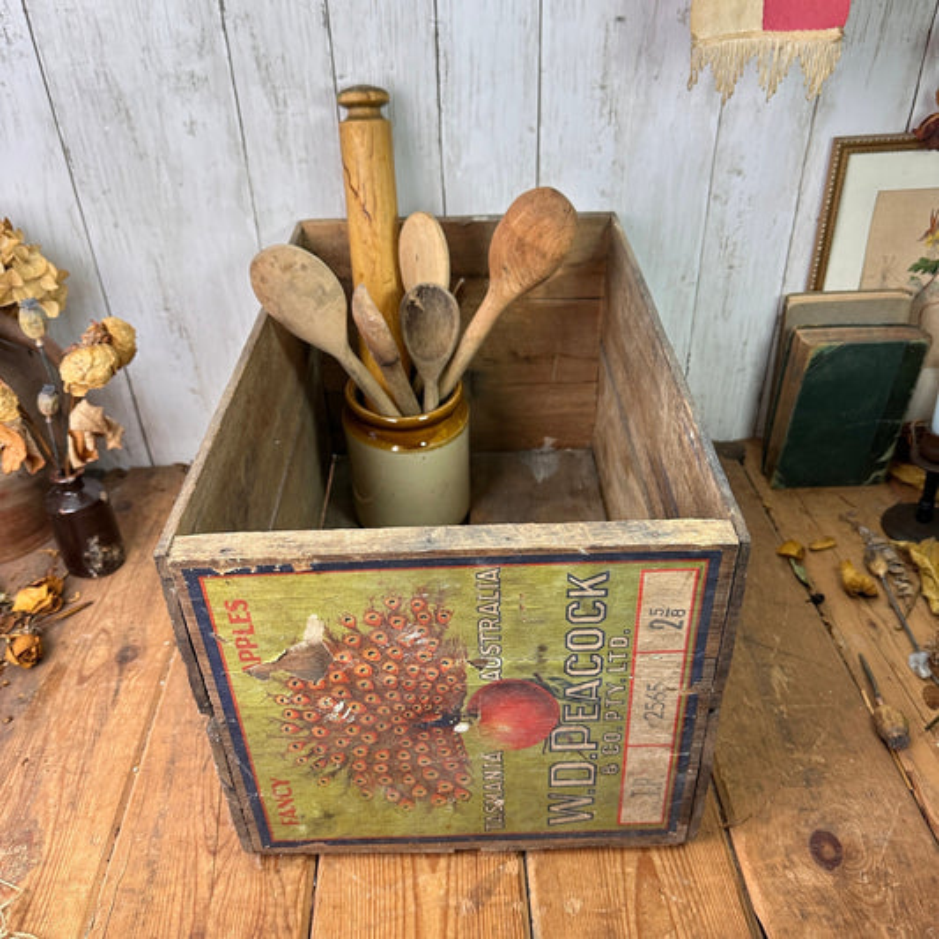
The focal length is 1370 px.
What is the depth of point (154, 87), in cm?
108.9
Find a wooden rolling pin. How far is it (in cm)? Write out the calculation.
Pixel: (372, 205)
Endpoints: (362, 85), (383, 381)
Span in pixels = sqrt((383 - 362)^2 + (381 - 85)^2) = 297 px
Physical span: about 22.9 cm
Distance from the camera = focal length * physical span / span in pixels = 1370 * 22.9 / 297 = 105.6 cm
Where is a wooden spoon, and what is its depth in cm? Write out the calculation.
Pixel: (517, 265)
Endpoints: (441, 395), (559, 192)
Span in pixels = sqrt((559 - 441)^2 + (395 - 192)^2) = 235 px
Physical span: about 17.5 cm
Distance from the camera = focal length * physical span / span in pixels = 1370 * 17.5 / 235 = 102.0 cm
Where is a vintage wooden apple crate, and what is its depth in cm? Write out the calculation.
Pixel: (474, 610)
Endpoints: (242, 837), (670, 351)
Span in pixels = sqrt((670 - 242)^2 + (837 - 351)^2) = 648 px
Physical span: about 41.0 cm
Distance from the camera = focal length * physical span / span in pixels = 1370 * 41.0 / 648 = 86.7 cm
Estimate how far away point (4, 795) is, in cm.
98.8
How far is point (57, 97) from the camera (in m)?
1.090
